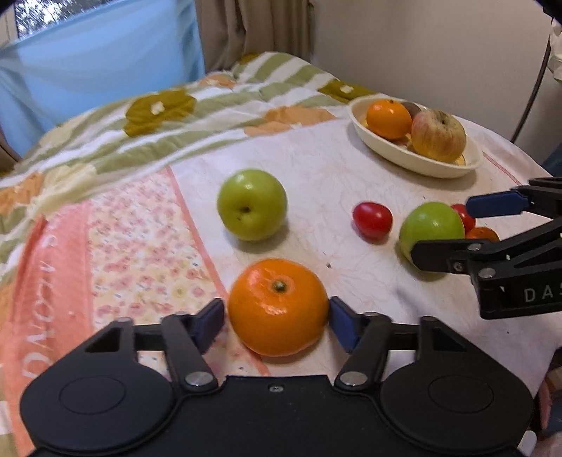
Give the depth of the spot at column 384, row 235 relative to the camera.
About 19.9 cm from the camera.
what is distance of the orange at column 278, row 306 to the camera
13.0 cm or so.
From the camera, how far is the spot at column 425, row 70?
Close to 76.3 cm.
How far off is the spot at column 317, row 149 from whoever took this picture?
Depth: 29.4 cm.
